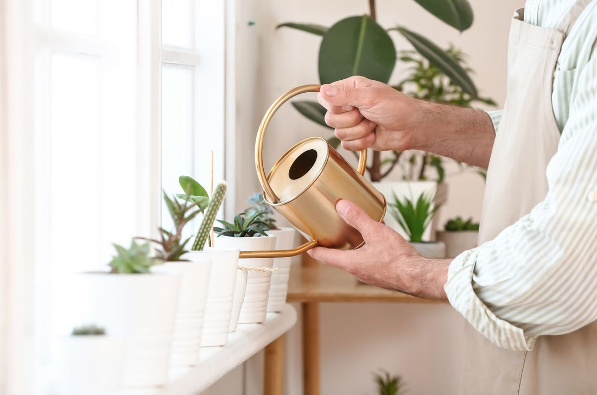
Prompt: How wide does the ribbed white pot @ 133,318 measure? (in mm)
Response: 106 millimeters

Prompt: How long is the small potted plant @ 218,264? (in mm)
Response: 208 millimeters

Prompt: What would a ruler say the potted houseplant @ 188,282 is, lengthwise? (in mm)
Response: 196 millimeters

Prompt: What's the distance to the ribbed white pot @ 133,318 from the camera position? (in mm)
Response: 982 millimeters

